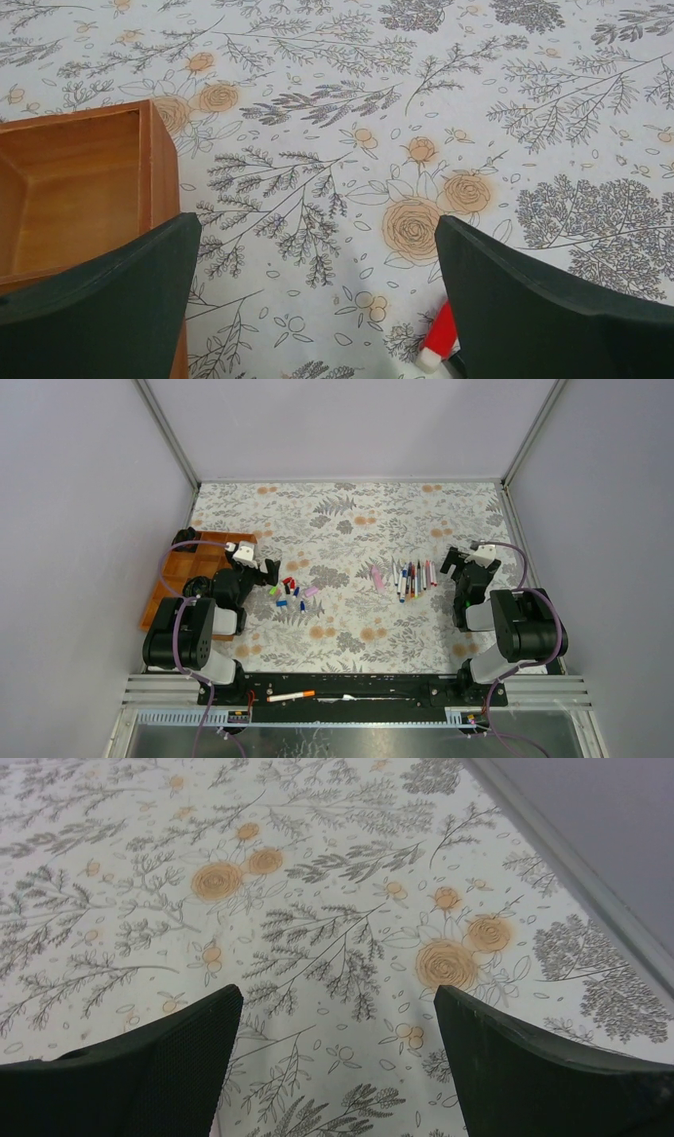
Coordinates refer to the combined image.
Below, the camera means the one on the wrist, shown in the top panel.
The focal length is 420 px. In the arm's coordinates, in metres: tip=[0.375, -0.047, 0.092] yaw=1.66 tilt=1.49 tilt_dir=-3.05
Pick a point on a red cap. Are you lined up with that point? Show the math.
Red cap: pixel (440, 334)
Spot straight below the gripper: (319, 298)
Error right in the image ≈ 0.056 m
Error up in the image ≈ -0.021 m
Image right, in the arm's axes = (cos(yaw), sin(yaw)) = (cos(1.66), sin(1.66)) = (-0.089, 0.996)
Image up, in the arm's axes = (-sin(yaw), cos(yaw)) = (-0.996, -0.089)
Move = error right × image right + error up × image up = 0.056 × (-0.089, 0.996) + (-0.021) × (-0.996, -0.089) = (0.016, 0.058) m
Goal = tip + move = (0.375, -0.047) + (0.016, 0.058) = (0.391, 0.011) m
Length of the move = √(0.016² + 0.058²) = 0.060 m
Lined up (within 0.02 m)? 0.060 ≥ 0.02, so no
